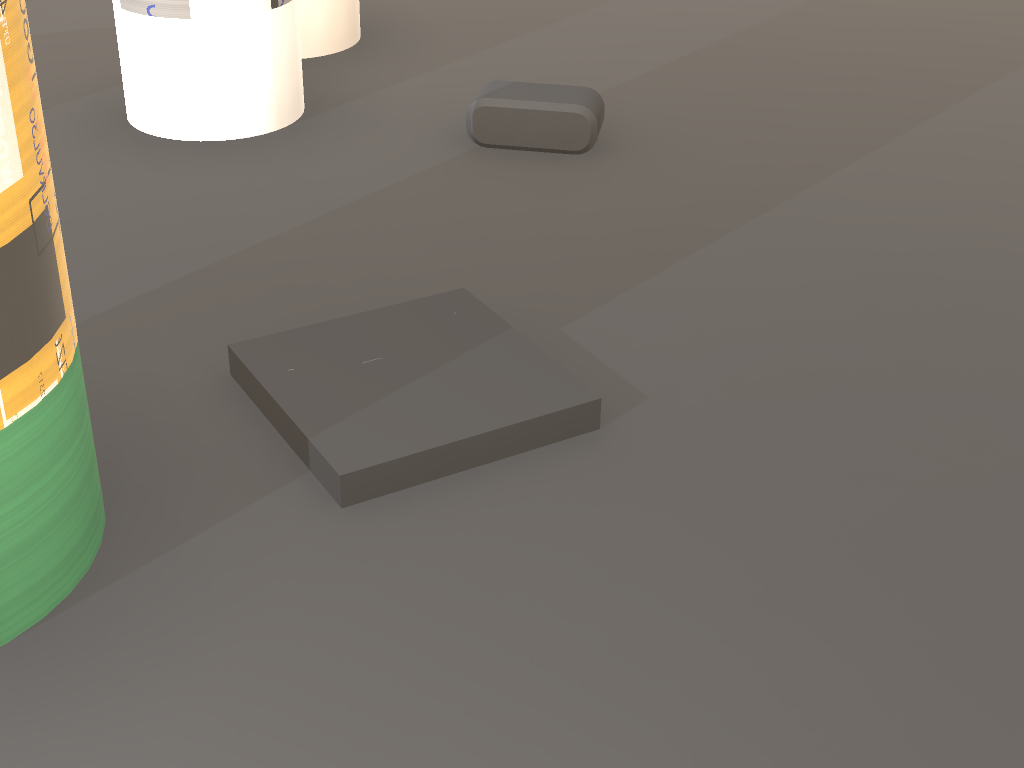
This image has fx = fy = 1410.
Question: So how far away from us is the tile in this picture? Roughly is fine.
Answer: roughly 31 centimetres

Question: Can u tell how long the charger is
Roughly is fine.
Answer: roughly 4 centimetres

Question: How far is the charger from where the picture was taken? Roughly is fine.
Answer: roughly 45 centimetres

